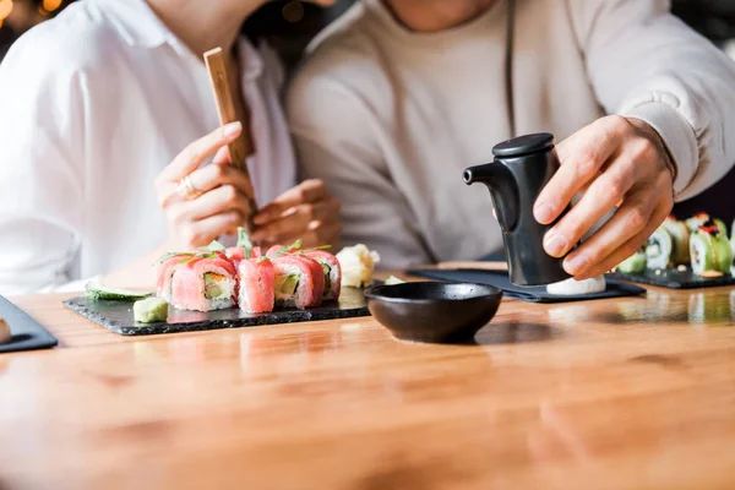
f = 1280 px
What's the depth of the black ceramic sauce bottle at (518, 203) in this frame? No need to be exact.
roughly 34 inches
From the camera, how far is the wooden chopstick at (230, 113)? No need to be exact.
roughly 44 inches
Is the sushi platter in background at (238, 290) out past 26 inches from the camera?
yes
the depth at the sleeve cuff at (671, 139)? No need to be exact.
roughly 38 inches
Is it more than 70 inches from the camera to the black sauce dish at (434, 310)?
no
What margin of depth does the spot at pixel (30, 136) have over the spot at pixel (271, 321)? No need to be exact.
roughly 11 inches
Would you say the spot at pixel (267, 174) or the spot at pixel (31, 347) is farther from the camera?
the spot at pixel (267, 174)
